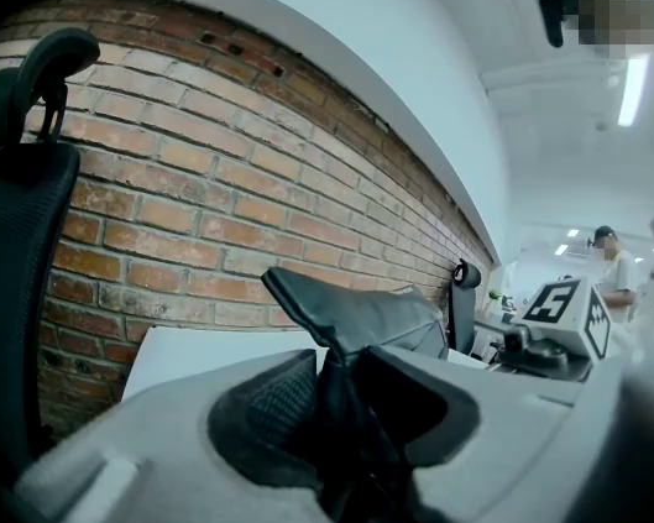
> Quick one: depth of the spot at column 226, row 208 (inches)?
13.8 inches
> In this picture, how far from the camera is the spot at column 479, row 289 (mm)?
1709 millimeters
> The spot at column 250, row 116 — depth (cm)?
33.4 centimeters
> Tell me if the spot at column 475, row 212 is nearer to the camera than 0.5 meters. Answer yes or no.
no
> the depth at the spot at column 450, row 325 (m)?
0.848 meters
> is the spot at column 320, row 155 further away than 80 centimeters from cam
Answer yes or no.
no
